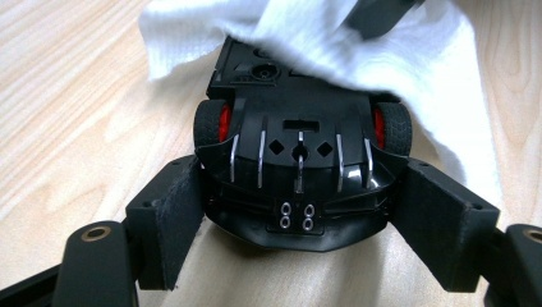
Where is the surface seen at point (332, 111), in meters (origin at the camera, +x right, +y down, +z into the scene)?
(0.018, -0.012, 0.082)

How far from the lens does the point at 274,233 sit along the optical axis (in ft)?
0.263

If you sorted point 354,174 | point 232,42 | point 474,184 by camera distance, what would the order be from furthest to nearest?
point 474,184 → point 232,42 → point 354,174

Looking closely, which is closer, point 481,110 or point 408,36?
point 408,36

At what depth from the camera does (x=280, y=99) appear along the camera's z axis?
0.085 meters

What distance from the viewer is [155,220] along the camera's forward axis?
6.2 cm

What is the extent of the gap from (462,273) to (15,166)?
0.168 metres

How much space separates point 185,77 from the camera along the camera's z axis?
5.86 inches

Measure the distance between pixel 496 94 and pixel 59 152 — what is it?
22.3 centimetres

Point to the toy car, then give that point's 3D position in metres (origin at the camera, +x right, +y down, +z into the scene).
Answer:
(301, 146), at (0.008, -0.002, 0.076)

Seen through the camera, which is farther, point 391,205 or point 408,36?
point 408,36

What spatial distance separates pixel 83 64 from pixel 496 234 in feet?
0.626

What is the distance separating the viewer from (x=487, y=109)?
14.4 cm

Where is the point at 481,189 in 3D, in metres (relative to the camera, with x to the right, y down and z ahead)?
(0.093, 0.016, 0.122)

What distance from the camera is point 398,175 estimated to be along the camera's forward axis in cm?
7.9

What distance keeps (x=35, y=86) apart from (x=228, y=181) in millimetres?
135

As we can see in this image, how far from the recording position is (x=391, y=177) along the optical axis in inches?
3.06

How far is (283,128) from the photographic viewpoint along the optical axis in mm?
79
